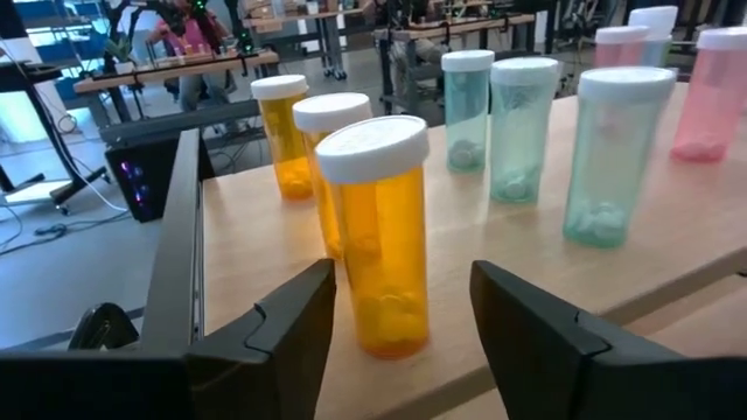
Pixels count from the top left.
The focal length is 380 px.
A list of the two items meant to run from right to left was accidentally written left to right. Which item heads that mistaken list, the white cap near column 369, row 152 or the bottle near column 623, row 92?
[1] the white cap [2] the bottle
[1]
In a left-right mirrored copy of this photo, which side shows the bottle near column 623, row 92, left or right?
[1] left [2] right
[1]
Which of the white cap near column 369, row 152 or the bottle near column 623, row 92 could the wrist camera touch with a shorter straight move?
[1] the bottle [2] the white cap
[2]
